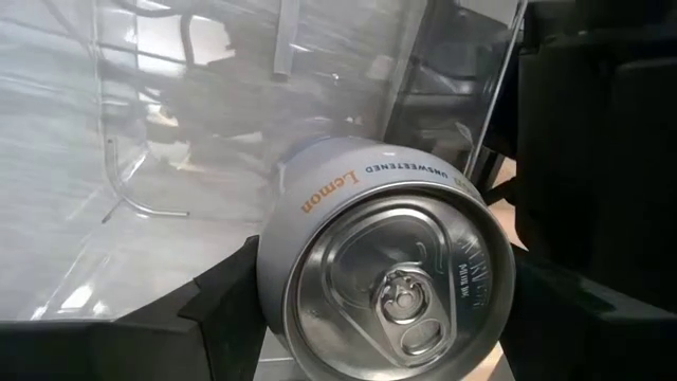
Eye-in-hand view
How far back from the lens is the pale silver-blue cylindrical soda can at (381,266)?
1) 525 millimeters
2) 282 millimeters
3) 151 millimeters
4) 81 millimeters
4)
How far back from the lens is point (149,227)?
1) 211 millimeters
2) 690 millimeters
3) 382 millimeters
1)
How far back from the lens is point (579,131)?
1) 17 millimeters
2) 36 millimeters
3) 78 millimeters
3)
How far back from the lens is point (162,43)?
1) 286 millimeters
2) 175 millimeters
2)
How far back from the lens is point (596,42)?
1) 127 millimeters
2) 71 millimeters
2)
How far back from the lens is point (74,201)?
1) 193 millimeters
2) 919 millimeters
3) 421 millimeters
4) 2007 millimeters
1)
